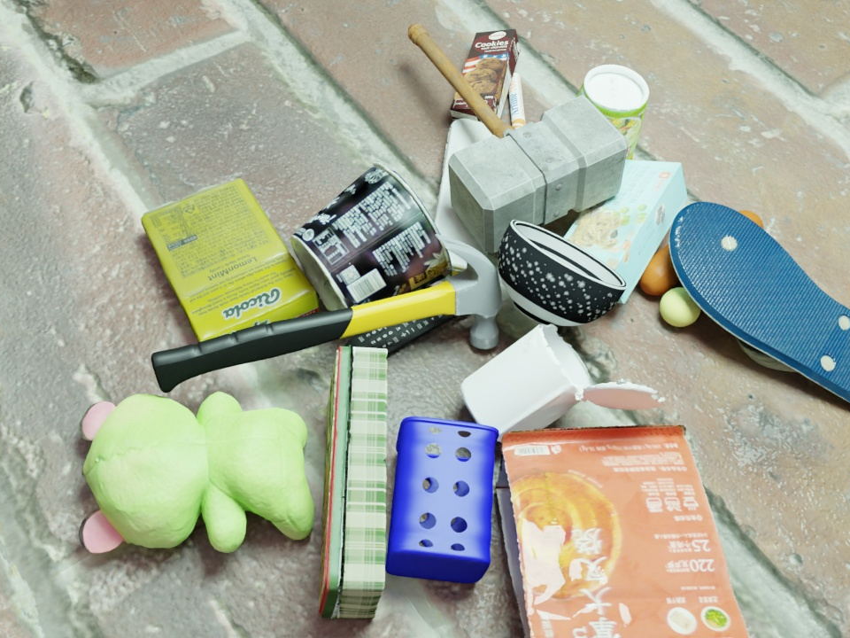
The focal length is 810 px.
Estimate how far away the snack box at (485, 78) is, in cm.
97.7
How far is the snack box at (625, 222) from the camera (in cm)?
85.0
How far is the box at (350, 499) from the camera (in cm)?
67.1
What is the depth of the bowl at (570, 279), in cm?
74.6
